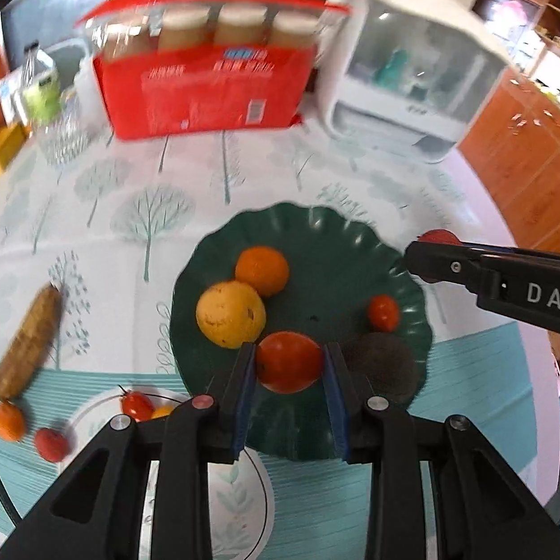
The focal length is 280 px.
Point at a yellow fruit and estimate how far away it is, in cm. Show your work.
Pixel: (231, 314)
Edge pixels: (198, 327), (262, 302)
Apparent span = √((262 − 198)² + (327 − 302)²) = 69 px
Actual span ≈ 5.1 cm
Distance = focal length × actual span ÷ apparent span = 280 × 5.1 ÷ 69 = 20.7 cm
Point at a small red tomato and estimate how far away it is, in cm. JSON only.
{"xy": [385, 314], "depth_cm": 23.8}
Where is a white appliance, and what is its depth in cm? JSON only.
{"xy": [414, 64], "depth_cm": 27.0}
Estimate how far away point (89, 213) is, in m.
0.260
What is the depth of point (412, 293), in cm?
26.1
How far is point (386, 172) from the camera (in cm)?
38.1
